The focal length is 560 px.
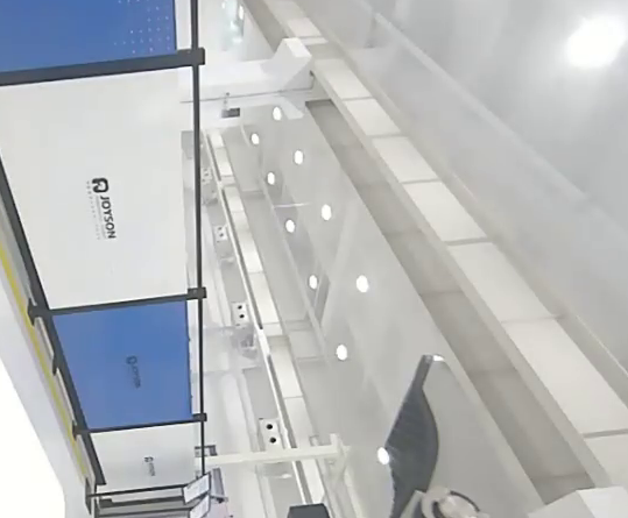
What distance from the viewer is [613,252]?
3984 millimetres

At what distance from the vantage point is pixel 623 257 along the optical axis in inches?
154.65

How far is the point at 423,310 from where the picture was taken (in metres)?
4.878

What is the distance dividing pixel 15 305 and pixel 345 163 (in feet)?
13.338

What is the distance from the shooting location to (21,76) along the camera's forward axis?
2.102m

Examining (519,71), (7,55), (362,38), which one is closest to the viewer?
(7,55)

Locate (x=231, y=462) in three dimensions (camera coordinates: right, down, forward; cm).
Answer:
(-77.7, 204.1, 515.1)

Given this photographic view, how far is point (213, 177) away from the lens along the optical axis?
279.33 inches

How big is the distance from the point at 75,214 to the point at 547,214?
3.300 m

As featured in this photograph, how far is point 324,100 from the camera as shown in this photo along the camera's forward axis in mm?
6354

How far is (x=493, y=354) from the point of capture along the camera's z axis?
4417 millimetres

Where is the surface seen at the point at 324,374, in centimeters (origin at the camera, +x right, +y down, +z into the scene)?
(12.1, 130.9, 621.1)

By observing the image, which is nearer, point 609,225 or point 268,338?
point 609,225

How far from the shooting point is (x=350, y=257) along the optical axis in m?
5.845

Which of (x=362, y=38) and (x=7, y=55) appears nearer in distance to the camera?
(x=7, y=55)

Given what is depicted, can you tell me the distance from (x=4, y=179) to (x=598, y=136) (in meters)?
3.544

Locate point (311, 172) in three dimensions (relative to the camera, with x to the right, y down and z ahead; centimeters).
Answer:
(-5.8, -96.4, 645.9)

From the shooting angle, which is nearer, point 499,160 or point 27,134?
point 27,134

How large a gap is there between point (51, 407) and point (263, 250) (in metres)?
4.260

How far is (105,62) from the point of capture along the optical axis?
221.7 centimetres

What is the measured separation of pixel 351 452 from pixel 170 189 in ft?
13.730

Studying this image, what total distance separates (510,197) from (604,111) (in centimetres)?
84.6

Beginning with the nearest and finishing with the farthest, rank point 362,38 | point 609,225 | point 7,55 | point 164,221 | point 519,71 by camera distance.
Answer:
point 7,55
point 164,221
point 609,225
point 519,71
point 362,38
